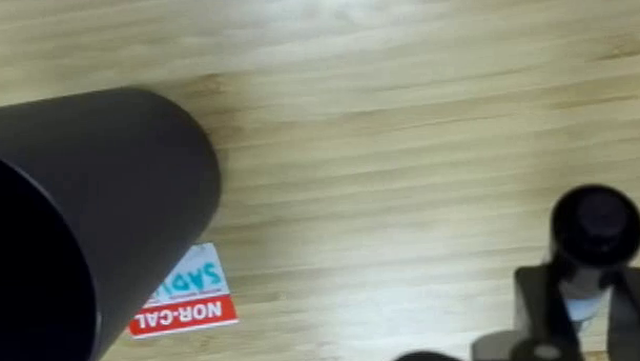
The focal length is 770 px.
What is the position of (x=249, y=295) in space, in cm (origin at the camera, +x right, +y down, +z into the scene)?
(-3.0, 5.0, 34.3)

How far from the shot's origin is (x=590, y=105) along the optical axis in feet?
0.935

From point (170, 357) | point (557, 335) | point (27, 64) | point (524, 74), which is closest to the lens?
point (557, 335)

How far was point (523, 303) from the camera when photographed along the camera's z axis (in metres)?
0.151

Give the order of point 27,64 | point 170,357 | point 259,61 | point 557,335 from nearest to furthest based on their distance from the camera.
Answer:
point 557,335 → point 259,61 → point 27,64 → point 170,357

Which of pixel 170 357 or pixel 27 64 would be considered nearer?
pixel 27 64

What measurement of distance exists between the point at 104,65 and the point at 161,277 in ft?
0.329

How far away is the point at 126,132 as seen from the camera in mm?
270

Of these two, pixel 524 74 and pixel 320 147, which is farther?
pixel 320 147

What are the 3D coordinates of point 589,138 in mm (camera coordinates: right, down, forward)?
(104, -17, 289)

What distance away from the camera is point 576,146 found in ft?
0.954

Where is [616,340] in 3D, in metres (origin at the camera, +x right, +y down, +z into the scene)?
(0.064, 0.035, 0.158)

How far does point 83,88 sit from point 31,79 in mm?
22

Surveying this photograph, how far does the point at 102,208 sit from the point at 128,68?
110 millimetres

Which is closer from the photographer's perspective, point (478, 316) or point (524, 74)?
point (524, 74)

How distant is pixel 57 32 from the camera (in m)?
0.327

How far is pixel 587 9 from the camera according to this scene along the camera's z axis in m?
0.276

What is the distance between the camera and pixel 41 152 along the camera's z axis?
223 millimetres

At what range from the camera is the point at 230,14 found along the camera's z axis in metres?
0.308

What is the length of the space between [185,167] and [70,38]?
7.6 cm

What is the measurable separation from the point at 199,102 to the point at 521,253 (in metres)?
0.143

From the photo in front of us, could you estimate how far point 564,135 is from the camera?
29.0cm

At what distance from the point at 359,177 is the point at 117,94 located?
96 mm
